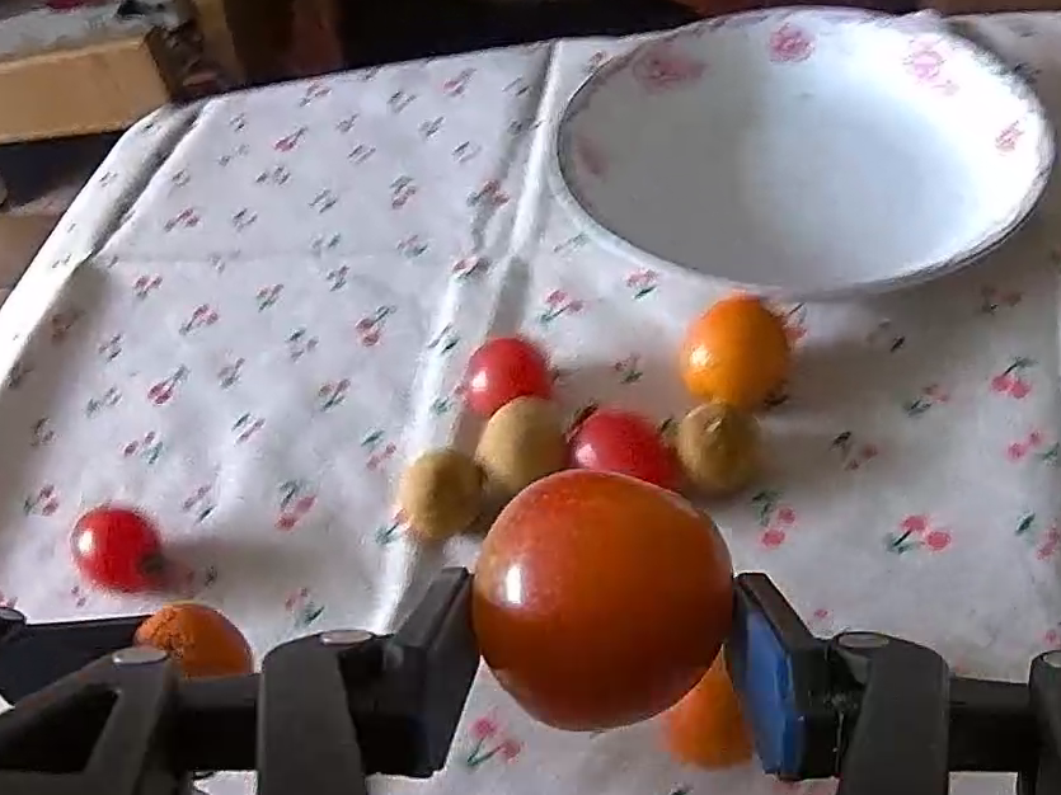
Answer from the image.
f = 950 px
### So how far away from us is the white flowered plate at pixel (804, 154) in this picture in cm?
35.8 cm

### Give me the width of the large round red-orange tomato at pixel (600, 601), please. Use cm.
3.6 cm

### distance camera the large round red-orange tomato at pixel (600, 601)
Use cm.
12.3 cm

